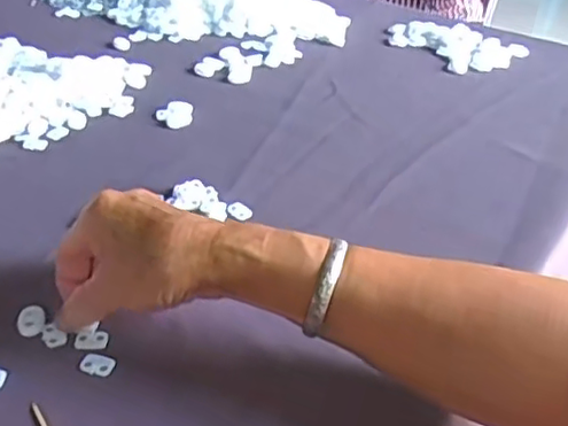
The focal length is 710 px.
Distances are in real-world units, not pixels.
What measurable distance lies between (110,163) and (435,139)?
281 millimetres

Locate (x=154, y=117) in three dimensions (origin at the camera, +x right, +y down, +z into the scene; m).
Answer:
(-0.117, -0.086, 0.652)

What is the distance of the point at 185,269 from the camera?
366 millimetres

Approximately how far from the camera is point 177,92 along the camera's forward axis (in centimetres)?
68.9

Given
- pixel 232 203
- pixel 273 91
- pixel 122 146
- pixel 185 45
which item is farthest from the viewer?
pixel 185 45

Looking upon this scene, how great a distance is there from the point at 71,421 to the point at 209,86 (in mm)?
400

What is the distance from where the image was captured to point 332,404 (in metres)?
0.385

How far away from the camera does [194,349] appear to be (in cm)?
41.9

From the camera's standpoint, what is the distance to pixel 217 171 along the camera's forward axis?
0.578 meters

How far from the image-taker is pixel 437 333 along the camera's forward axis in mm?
336

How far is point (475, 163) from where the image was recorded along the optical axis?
59.2 cm

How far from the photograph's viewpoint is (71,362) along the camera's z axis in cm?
41.4

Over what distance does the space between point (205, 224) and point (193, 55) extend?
0.425 meters

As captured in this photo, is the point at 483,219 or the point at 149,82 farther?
the point at 149,82

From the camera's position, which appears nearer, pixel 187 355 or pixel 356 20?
pixel 187 355

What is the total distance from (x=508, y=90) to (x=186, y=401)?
18.64 inches

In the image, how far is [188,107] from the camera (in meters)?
0.656

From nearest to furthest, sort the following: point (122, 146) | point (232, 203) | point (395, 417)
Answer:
point (395, 417) → point (232, 203) → point (122, 146)

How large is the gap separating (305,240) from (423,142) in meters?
0.290

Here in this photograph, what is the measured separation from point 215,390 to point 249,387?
0.019 m

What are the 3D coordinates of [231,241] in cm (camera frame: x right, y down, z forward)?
(-2.7, 1.5, 36.5)

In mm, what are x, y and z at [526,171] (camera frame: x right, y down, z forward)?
(201, -34, 585)

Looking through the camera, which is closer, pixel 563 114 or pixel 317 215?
pixel 317 215
